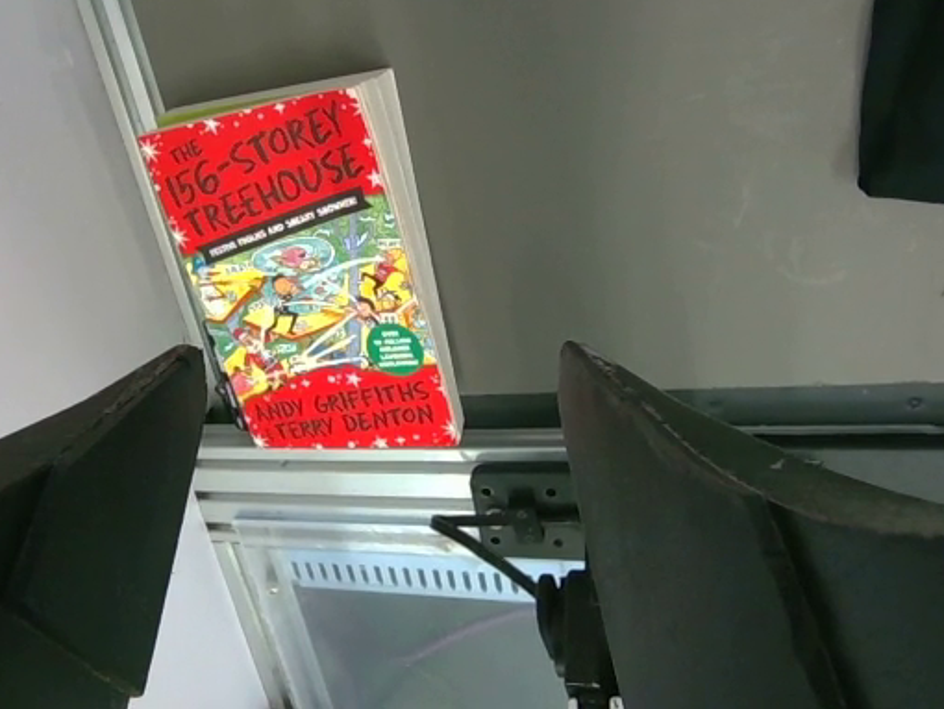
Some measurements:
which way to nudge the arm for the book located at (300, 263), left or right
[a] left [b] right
[a] left

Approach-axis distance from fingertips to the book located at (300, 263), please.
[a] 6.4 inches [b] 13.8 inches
[a] 6.4 inches

